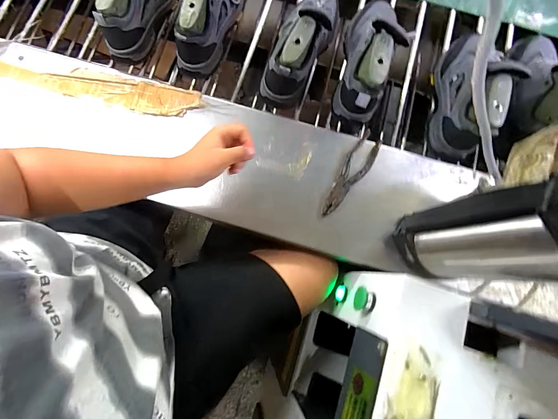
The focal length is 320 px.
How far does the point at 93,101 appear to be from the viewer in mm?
602

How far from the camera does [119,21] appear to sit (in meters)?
0.568

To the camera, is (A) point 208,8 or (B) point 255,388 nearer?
(A) point 208,8

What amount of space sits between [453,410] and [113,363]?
43.8 centimetres

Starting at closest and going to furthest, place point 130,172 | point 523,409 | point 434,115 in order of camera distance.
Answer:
point 130,172, point 523,409, point 434,115

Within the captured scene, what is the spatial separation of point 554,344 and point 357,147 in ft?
1.323

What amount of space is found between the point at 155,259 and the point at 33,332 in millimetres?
358

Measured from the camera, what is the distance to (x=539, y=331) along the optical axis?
0.448 metres

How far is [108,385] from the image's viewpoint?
27.1 centimetres

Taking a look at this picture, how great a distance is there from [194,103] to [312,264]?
39.7 centimetres

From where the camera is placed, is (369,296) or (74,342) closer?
(74,342)

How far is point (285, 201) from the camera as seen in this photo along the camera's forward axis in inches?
24.31

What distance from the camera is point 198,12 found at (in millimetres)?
563

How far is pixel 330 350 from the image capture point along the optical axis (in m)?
0.832

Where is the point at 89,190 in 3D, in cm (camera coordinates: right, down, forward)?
(-25.3, -2.6, 39.8)

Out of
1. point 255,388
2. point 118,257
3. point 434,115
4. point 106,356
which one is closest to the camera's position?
point 106,356

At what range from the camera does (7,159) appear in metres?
0.352

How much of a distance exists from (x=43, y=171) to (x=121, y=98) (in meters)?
0.295

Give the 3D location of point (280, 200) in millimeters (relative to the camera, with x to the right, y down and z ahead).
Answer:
(0, -20, 616)

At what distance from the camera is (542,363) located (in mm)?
476

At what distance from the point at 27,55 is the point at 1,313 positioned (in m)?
0.647

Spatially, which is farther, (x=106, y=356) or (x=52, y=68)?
(x=52, y=68)

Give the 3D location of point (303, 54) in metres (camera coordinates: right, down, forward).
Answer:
(0.044, -0.291, 0.586)
